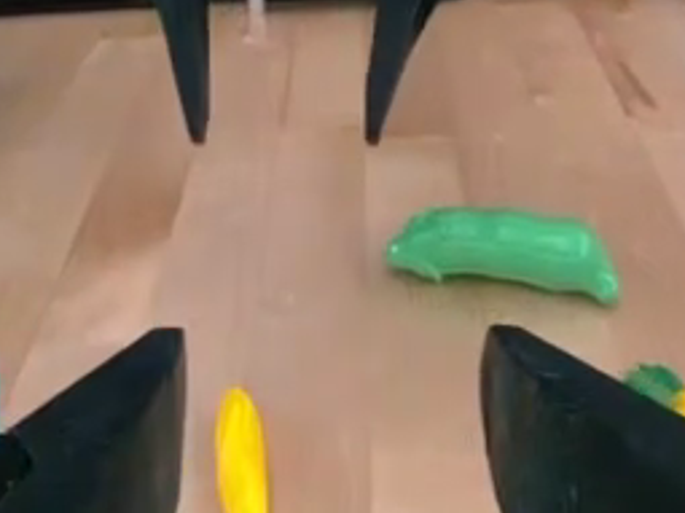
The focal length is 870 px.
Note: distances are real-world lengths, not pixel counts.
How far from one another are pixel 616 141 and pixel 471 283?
14.4 cm

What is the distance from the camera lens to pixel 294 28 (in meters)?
0.606

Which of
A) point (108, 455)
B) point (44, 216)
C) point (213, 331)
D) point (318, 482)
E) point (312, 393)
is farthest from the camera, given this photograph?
point (44, 216)

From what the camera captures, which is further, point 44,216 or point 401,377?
point 44,216

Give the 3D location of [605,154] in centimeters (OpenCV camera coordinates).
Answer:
(13.5, -5.3, 46.2)

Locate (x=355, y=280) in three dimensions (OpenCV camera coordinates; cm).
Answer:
(0.5, 1.0, 38.9)

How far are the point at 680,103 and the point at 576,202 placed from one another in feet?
0.402

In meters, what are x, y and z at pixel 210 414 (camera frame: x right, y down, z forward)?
(-0.050, 0.060, 0.328)

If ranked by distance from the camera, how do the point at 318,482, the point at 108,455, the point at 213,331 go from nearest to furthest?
the point at 108,455 < the point at 318,482 < the point at 213,331

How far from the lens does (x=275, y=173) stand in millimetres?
460

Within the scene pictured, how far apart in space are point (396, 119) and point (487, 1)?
181 millimetres

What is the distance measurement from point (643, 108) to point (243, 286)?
0.258 meters

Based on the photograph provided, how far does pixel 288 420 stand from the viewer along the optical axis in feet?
1.066

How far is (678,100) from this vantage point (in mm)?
504

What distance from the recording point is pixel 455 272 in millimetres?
379

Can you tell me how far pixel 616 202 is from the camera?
0.429 metres

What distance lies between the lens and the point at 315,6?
0.634 meters

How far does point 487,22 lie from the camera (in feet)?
1.965

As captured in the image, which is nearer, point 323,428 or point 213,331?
point 323,428

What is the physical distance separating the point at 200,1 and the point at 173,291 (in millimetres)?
151

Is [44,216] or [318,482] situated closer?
[318,482]

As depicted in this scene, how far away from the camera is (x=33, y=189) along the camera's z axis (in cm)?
45.7
